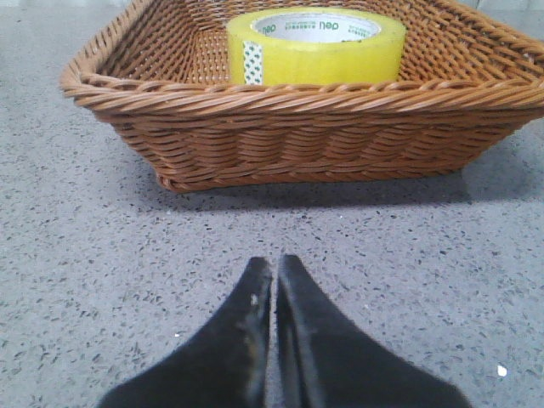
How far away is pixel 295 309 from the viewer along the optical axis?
0.082 metres

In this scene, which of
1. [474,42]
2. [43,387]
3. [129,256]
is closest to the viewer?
[43,387]

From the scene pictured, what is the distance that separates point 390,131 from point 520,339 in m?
0.098

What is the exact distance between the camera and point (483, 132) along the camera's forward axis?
0.203 metres

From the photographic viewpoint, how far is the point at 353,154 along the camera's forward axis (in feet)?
0.685

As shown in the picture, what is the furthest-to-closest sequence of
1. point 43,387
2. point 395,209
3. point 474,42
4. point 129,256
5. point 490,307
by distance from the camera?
1. point 474,42
2. point 395,209
3. point 129,256
4. point 490,307
5. point 43,387

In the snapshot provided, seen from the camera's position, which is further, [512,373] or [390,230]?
[390,230]

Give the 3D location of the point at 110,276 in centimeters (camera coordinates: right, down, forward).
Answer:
(-6.8, 3.8, 17.8)

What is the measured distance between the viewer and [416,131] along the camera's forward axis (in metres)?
0.196

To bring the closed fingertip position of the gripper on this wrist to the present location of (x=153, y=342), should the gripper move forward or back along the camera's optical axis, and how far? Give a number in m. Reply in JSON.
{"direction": "forward", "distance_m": 0.036}

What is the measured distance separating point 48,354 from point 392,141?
0.548 feet

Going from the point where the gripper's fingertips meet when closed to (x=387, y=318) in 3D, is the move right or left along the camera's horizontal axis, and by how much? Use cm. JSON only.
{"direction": "right", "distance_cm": 4.4}

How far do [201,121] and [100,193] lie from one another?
86mm

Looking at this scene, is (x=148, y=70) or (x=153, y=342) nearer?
(x=153, y=342)

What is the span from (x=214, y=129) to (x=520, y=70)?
16.9 centimetres

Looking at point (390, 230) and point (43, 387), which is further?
point (390, 230)

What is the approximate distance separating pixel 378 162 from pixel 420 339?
9.4cm

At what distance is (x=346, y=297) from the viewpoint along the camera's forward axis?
0.170 meters

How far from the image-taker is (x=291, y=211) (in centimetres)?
21.5

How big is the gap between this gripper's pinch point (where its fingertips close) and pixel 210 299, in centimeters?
5.9

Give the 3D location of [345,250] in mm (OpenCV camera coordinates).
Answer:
(33, 29, 192)

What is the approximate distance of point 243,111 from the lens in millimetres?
169

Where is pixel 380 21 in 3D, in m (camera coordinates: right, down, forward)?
(0.069, -0.107, 0.272)

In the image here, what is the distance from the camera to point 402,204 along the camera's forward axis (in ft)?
0.724

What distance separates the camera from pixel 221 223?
20.7 cm

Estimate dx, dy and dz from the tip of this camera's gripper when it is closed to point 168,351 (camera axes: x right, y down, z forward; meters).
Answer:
(-0.037, 0.025, 0.034)

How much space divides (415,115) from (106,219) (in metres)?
0.154
